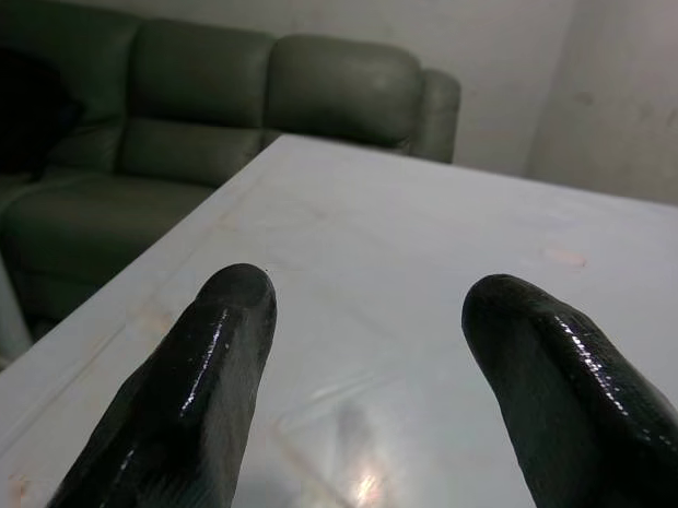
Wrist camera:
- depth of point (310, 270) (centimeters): 38.3
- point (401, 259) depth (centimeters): 42.9
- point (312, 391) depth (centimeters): 25.1
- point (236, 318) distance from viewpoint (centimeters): 7.5
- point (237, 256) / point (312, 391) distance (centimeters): 17.1
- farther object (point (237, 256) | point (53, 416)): point (237, 256)
